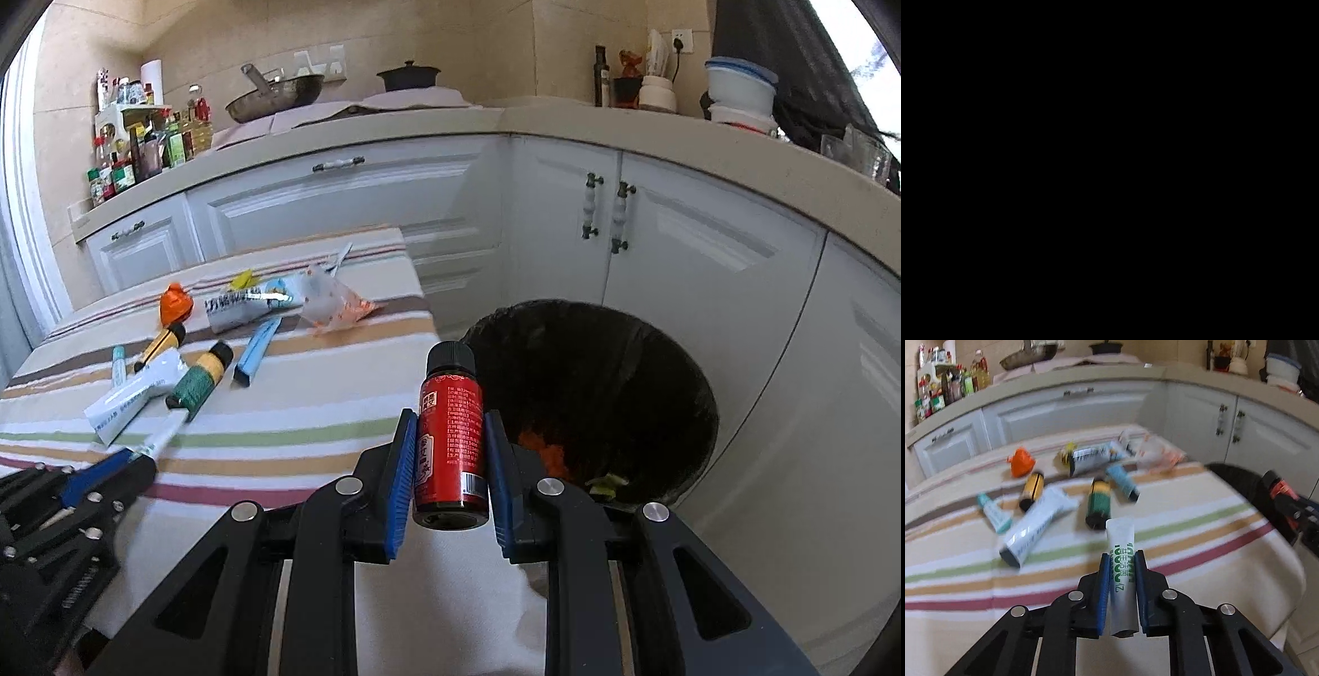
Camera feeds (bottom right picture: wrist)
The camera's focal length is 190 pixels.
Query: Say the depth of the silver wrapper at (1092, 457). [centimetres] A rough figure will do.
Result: approximately 25 centimetres
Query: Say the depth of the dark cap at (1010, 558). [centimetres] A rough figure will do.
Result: approximately 14 centimetres
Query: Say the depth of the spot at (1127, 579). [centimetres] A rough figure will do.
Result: approximately 10 centimetres
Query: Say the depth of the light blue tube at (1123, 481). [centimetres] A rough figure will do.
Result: approximately 22 centimetres
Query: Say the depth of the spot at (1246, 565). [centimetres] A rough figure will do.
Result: approximately 14 centimetres
